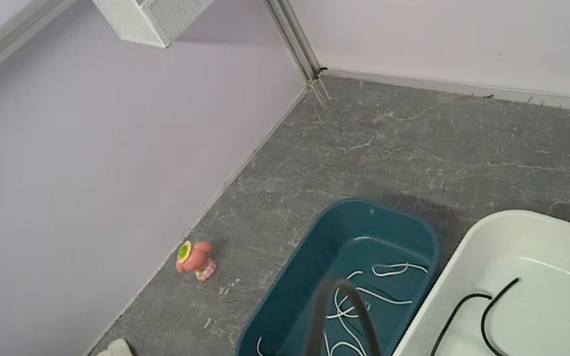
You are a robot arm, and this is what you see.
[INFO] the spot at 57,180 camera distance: 0.657 m
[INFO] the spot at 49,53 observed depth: 0.610 m
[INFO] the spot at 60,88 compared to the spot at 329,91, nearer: the spot at 60,88
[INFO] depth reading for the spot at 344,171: 0.674 m
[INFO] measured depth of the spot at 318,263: 0.559 m
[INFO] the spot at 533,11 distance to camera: 0.533 m
